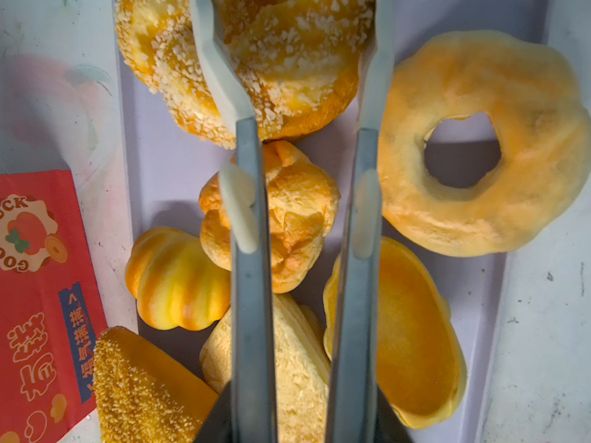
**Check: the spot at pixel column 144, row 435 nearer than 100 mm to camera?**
nope

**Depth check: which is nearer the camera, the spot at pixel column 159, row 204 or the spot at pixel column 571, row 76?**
the spot at pixel column 571, row 76

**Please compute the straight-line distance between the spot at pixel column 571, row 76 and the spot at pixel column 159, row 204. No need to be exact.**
~269 mm

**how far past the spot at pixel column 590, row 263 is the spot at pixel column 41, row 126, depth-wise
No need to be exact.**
~118 mm

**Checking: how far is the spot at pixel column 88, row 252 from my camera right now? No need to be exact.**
~309 mm

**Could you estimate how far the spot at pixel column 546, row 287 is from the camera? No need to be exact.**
~188 mm

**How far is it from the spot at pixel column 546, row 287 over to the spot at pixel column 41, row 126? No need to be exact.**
~413 mm

